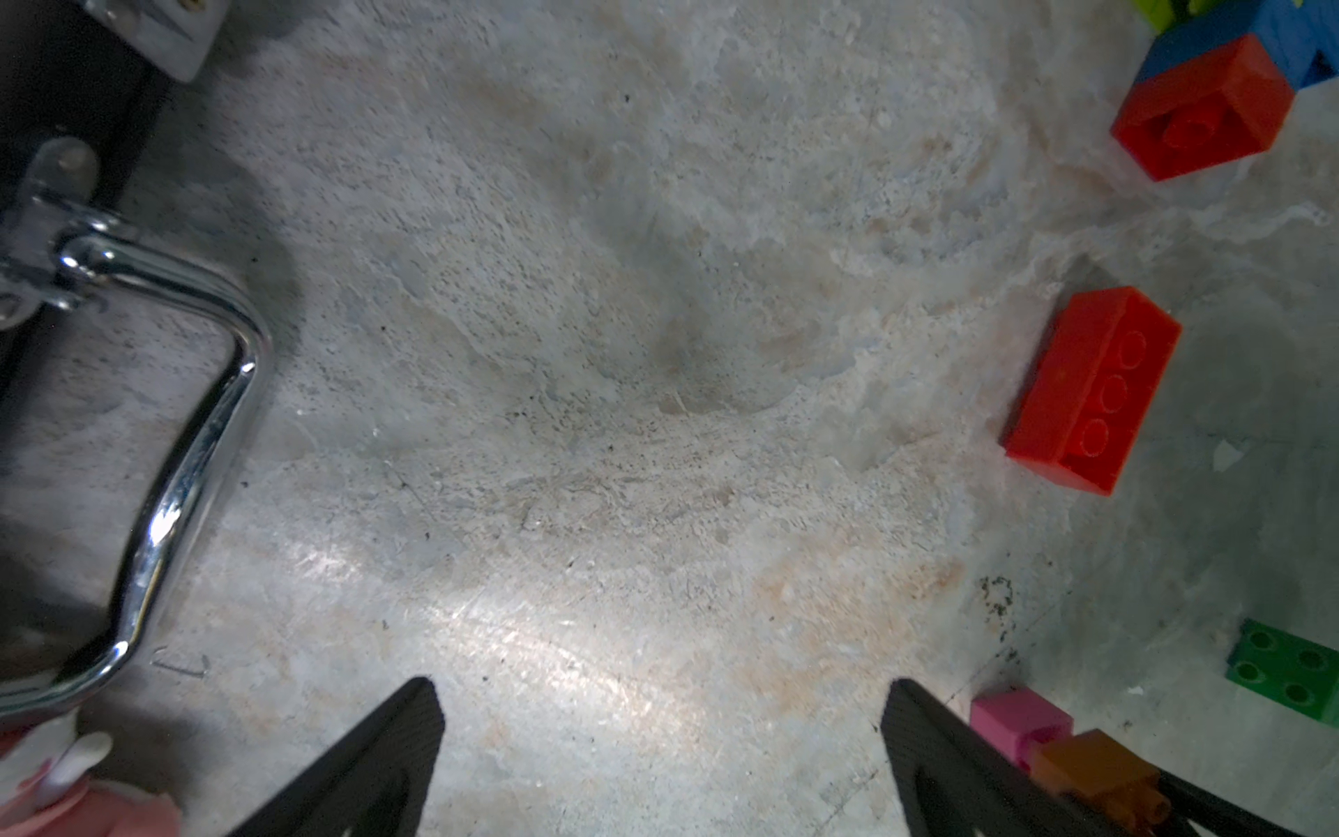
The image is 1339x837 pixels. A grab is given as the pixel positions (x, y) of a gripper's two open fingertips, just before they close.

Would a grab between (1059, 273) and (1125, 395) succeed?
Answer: Yes

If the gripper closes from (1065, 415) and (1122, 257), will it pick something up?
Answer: No

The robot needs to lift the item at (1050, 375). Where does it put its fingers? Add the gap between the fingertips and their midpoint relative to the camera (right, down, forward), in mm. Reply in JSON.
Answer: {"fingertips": [[1047, 512], [1115, 280]], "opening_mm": 89, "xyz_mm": [169, -11, 188]}

